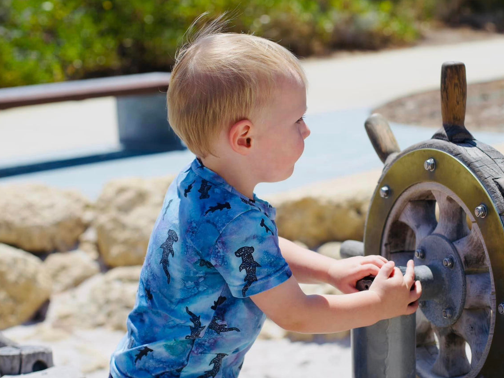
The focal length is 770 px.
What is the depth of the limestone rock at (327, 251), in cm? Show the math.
Edge pixels: (316, 250), (339, 250)
Actual size: about 15.5 cm
Size in the image = 339 - 316 = 23 px
Distance = focal length * actual size / size in the image = 770 * 15.5 / 23 = 518.9 cm
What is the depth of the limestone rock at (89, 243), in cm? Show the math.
Edge pixels: (90, 226), (95, 260)
Actual size: about 24.5 cm
Size in the image = sqrt((95 - 90)^2 + (260 - 226)^2) = 34 px
Distance = focal length * actual size / size in the image = 770 * 24.5 / 34 = 554.9 cm
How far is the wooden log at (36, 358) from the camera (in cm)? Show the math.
Edge pixels: (20, 359), (53, 359)
Actual size: about 10.5 cm
Size in the image = 53 - 20 = 33 px
Distance = focal length * actual size / size in the image = 770 * 10.5 / 33 = 245.0 cm
